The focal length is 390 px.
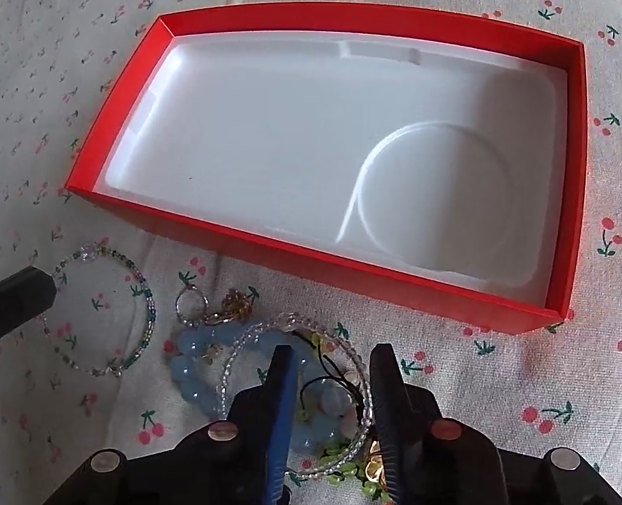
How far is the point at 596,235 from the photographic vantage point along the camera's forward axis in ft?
0.41

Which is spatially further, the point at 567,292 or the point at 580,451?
the point at 580,451

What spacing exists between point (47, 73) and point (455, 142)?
0.34 m

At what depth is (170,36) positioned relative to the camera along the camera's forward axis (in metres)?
0.16

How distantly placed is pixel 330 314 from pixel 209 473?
0.09 meters

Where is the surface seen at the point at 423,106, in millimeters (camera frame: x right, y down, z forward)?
(38, -50, 123)

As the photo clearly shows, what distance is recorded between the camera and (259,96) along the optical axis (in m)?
0.14

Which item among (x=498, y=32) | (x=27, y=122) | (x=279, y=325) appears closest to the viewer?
(x=498, y=32)

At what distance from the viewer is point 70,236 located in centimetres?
19.6

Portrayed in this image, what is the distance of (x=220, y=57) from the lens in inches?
5.97

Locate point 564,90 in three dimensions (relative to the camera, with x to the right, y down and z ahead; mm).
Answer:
(82, -54, 102)

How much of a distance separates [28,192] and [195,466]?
24.7cm

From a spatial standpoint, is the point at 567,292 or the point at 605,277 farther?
the point at 605,277

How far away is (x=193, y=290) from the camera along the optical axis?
0.17 meters

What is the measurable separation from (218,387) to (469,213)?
0.395 feet

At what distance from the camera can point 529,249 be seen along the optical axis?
0.10 metres

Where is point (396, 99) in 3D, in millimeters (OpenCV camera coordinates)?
(29, -53, 127)

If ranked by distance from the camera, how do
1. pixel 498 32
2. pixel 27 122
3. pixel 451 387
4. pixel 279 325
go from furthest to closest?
pixel 27 122
pixel 279 325
pixel 451 387
pixel 498 32

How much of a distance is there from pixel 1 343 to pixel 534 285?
301 millimetres

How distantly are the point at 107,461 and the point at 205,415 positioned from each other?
0.09m

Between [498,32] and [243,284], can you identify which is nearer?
[498,32]

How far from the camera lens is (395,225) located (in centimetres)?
11.9

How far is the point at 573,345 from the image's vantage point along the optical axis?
117mm
